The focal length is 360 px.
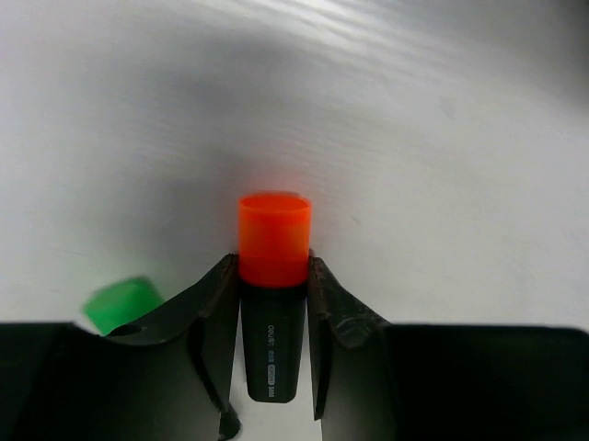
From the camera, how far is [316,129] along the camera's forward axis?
0.128 metres

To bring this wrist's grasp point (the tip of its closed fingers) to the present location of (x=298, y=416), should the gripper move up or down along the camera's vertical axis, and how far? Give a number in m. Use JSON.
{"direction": "down", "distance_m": 0.089}

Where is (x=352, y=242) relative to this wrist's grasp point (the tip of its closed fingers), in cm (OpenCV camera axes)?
(3.2, -0.9, 0.1)

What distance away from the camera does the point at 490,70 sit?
124 millimetres

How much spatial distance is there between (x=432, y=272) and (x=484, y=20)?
0.099 metres

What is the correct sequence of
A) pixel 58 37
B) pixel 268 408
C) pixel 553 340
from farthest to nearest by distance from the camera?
1. pixel 268 408
2. pixel 58 37
3. pixel 553 340

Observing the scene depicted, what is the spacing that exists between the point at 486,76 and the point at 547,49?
2.1 cm

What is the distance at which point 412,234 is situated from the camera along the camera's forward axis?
151 millimetres

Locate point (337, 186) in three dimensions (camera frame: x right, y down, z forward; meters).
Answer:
(0.019, -0.015, 0.139)

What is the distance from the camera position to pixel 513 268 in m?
0.164

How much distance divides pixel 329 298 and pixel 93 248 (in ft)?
0.326

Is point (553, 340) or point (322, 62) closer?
point (553, 340)

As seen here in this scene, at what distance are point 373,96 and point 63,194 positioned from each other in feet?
0.384

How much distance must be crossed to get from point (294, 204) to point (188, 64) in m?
0.057

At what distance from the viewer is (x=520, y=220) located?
0.153 m

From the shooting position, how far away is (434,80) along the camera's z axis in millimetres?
124

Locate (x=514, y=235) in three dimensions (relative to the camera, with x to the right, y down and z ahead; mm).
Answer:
(99, 5, 156)

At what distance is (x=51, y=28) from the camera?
10.8 cm

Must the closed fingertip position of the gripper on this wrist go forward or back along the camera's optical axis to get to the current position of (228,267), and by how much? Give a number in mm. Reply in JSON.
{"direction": "back", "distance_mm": 23}

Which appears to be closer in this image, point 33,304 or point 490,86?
point 490,86

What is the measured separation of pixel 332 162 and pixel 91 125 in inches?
3.34

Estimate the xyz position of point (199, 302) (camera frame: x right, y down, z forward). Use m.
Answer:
(-0.023, 0.020, 0.094)

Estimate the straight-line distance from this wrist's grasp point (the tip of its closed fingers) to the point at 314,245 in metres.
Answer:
0.018

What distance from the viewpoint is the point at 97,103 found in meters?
0.118

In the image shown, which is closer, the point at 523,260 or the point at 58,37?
the point at 58,37

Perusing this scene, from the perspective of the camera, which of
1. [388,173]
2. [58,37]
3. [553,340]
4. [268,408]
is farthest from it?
[268,408]

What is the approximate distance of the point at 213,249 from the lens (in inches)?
5.78
